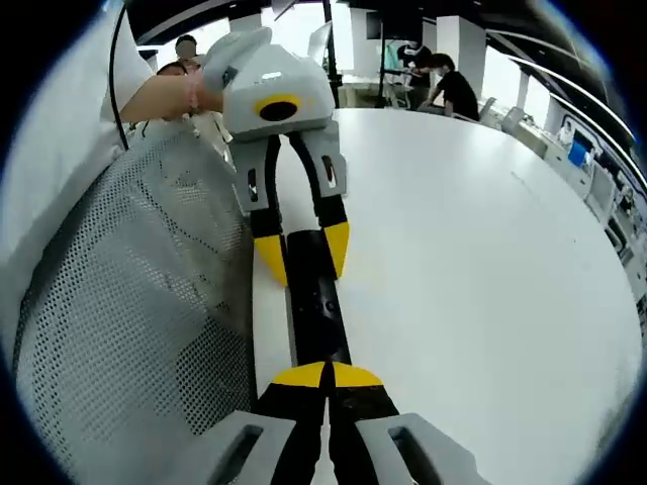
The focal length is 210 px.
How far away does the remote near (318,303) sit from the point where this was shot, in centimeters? Depth: 15.9 centimeters.
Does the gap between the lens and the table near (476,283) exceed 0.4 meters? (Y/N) N
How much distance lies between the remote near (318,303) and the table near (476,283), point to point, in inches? 6.2 inches or so.
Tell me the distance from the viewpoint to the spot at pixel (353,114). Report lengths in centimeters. The depth is 52.4 centimeters.
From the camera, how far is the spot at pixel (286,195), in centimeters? Somewhere near 26.8 centimeters.
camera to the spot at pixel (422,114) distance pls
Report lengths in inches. 22.8 inches from the camera.
